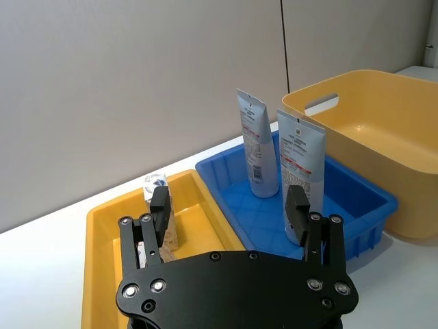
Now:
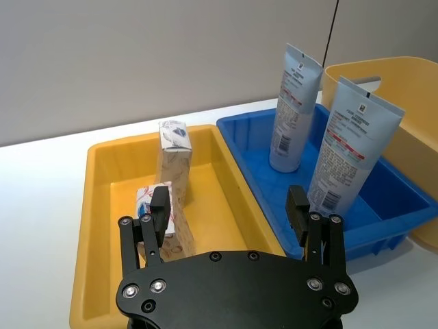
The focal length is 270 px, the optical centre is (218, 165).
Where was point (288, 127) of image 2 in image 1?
[255, 157]
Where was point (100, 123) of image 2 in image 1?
[97, 188]
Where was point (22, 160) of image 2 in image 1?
[33, 236]
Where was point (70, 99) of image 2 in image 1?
[67, 173]
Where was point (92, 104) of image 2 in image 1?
[87, 173]
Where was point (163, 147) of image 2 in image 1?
[145, 199]
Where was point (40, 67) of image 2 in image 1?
[38, 152]
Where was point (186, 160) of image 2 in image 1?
hidden
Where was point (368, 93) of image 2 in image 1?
[297, 119]
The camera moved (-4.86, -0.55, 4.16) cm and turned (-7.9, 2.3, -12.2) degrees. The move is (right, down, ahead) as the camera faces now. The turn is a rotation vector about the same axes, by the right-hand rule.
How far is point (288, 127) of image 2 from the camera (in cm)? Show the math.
Match in image 1: (255, 157)
Lens distortion: small
Corrected for the turn = (255, 157) rotated by (7.9, -2.3, 12.2) degrees = (249, 127)
Parallax in x = 249 − 288 = -39 px
Pixels from centre = 249 − 218 = 31 px
Depth = (focal length × move right − pixels from centre × move ahead) ÷ parallax = (270 × (-4.86) − 31 × 4.16) ÷ (-39) = (-1312.2 − 128.96) ÷ (-39) = -1441.16 ÷ (-39) = 37.0 cm
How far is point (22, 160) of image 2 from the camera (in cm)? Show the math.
Match in image 1: (33, 236)
Lens distortion: small
Corrected for the turn = (33, 236) rotated by (7.9, -2.3, 12.2) degrees = (13, 157)
Parallax in x = 13 − 22 = -9 px, too small to triangulate
Depth by eye ≈ 45.8 cm
